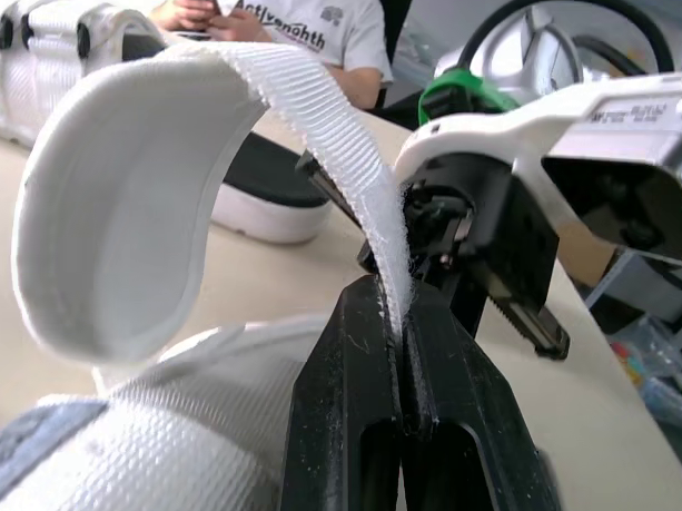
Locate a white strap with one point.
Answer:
(310,88)

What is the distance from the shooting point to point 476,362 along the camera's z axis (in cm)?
6.6

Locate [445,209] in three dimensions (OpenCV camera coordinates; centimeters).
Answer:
(3.5, -1.5, 14.6)

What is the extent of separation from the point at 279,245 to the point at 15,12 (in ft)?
0.555

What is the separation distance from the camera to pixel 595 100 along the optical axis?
0.391ft

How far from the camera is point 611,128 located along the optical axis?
11.1 cm

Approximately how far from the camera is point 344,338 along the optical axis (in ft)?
0.224

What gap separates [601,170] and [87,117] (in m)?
0.117

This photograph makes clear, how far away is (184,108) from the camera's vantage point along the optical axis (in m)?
0.084

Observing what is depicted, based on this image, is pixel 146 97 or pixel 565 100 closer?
pixel 146 97

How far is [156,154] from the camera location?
92 millimetres

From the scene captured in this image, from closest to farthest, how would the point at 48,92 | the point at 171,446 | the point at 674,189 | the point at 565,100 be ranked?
1. the point at 171,446
2. the point at 674,189
3. the point at 565,100
4. the point at 48,92

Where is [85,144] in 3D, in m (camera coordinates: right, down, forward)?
(-0.045, -0.020, 0.077)

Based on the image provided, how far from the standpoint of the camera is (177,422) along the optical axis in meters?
0.070

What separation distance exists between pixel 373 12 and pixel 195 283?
43.44 inches

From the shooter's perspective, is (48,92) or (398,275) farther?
(48,92)

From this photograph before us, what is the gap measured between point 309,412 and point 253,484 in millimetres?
19

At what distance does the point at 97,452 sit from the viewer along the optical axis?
6.5 cm
